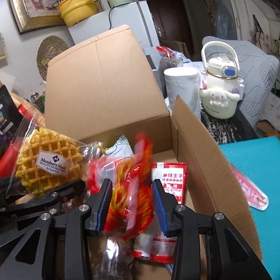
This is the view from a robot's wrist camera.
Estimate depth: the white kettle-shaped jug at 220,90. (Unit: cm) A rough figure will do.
23

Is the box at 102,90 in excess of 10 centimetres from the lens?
yep

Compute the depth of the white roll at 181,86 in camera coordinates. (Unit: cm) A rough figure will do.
25

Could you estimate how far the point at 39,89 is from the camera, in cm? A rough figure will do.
47

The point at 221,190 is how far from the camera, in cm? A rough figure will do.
9

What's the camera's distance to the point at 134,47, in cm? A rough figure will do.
21

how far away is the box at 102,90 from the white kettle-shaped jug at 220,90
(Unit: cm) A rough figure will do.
24

